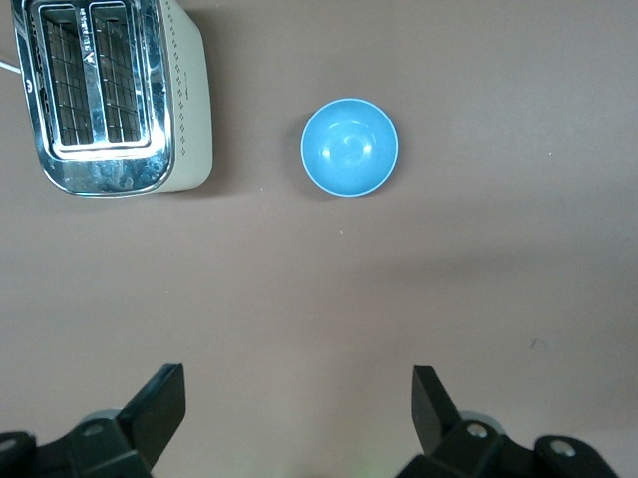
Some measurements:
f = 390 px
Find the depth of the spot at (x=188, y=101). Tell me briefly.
From where the picture was taken, the spot at (x=188, y=101) is about 0.462 m away.
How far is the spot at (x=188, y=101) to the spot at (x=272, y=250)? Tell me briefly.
The estimated distance from the spot at (x=272, y=250) to the spot at (x=188, y=101) is 0.251 m.
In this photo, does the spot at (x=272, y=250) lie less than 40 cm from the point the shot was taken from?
No.
